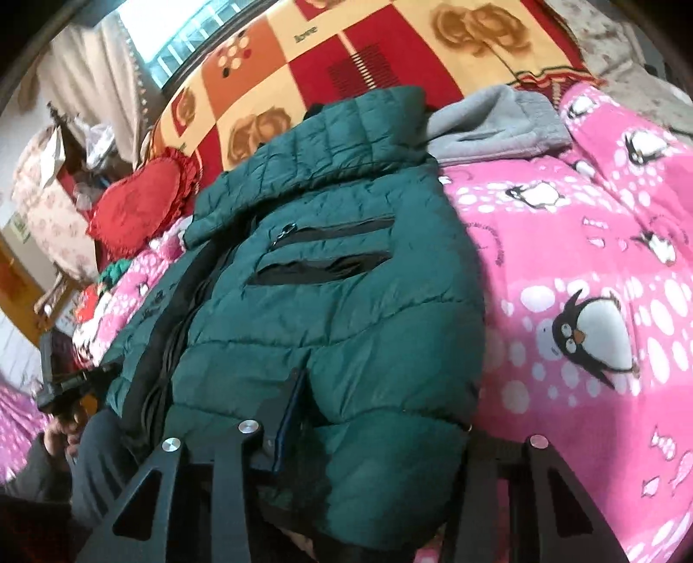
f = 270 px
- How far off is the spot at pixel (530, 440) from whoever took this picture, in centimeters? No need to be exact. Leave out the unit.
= 7
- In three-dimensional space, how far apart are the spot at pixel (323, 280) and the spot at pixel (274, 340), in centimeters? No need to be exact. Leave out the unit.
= 4
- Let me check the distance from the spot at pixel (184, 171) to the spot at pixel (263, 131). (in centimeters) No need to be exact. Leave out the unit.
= 36
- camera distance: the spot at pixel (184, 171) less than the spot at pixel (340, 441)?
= no
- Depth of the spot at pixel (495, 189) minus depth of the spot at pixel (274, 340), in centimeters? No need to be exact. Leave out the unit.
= 6
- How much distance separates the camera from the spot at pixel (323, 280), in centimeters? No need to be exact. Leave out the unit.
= 15
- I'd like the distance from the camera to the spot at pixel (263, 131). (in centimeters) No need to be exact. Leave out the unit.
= 47
